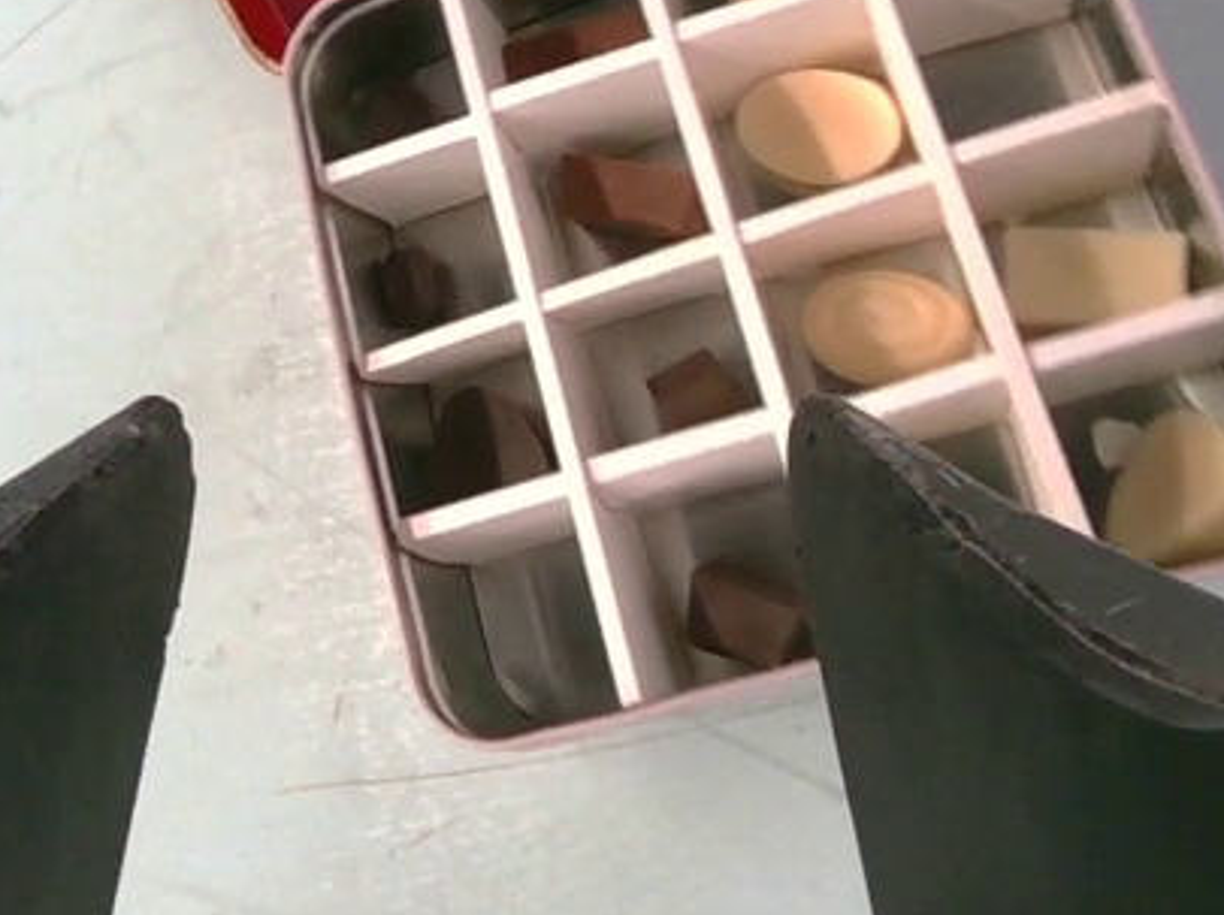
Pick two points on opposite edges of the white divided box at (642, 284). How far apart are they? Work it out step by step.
Actual span ≈ 18.4 cm
Opposite edges: (350, 371), (1181, 125)
Span in the image = √((1181 − 350)² + (371 − 125)²) = 867 px
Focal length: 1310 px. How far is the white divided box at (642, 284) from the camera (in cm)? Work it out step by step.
Depth = focal length × actual span / span in the image = 1310 × 18.4 / 867 = 27.8 cm
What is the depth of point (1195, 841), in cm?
6.3
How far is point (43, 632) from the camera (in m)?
0.10
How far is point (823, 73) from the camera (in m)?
0.30
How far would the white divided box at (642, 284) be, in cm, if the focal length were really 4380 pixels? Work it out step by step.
Depth = focal length × actual span / span in the image = 4380 × 18.4 / 867 = 93.0 cm
